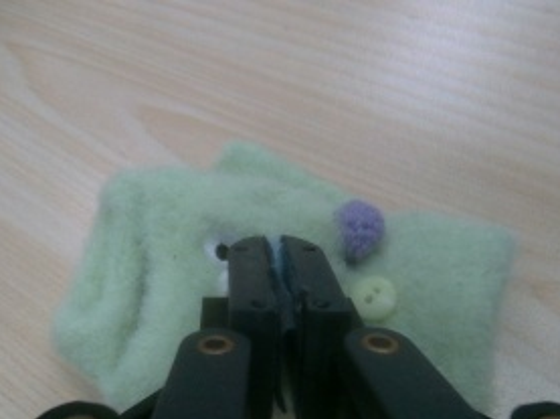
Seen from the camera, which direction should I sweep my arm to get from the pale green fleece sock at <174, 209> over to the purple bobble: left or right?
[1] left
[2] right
2
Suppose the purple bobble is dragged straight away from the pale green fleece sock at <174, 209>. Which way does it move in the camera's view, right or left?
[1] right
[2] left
1
